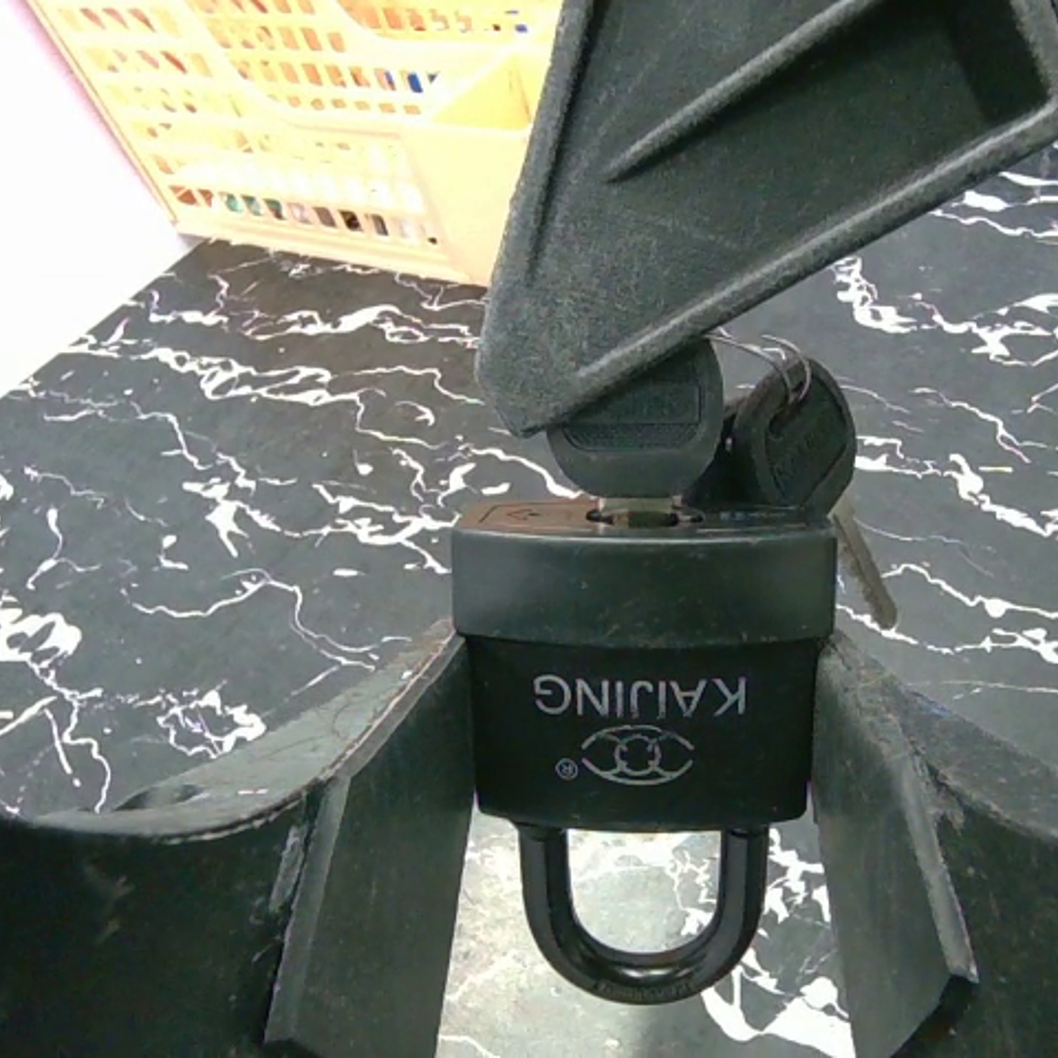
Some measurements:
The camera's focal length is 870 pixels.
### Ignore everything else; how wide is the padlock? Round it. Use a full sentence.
The estimated width of the padlock is 5 centimetres.

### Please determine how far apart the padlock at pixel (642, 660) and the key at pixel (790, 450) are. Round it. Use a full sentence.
The padlock at pixel (642, 660) and the key at pixel (790, 450) sit about 4 centimetres from each other.

